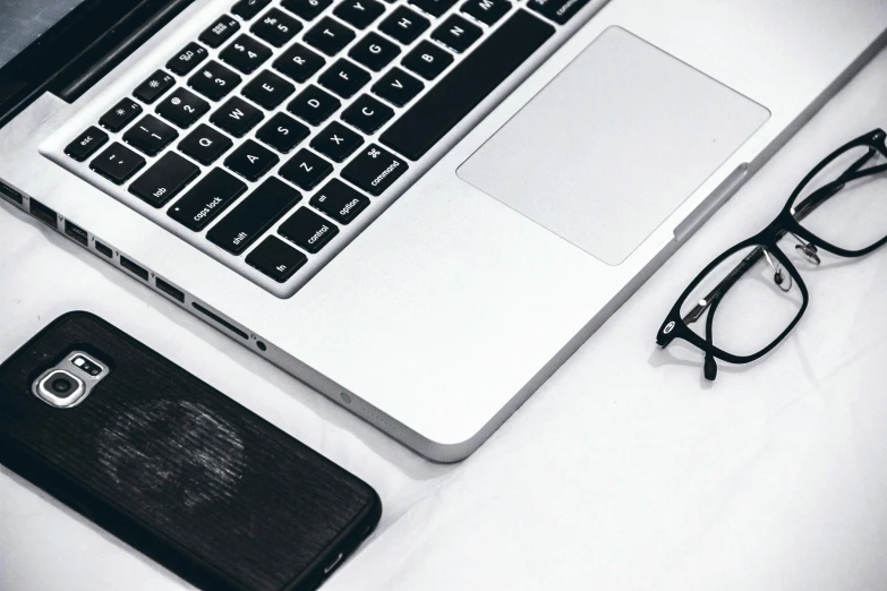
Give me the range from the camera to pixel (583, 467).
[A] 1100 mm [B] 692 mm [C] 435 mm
[B] 692 mm
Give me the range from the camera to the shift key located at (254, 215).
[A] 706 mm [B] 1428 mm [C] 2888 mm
[A] 706 mm
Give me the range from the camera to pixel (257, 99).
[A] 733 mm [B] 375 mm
[A] 733 mm
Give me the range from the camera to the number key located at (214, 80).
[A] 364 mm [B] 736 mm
[B] 736 mm
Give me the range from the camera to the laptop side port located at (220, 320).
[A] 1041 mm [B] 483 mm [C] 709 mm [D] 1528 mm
[C] 709 mm
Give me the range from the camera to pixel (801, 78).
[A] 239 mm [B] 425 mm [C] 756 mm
[C] 756 mm
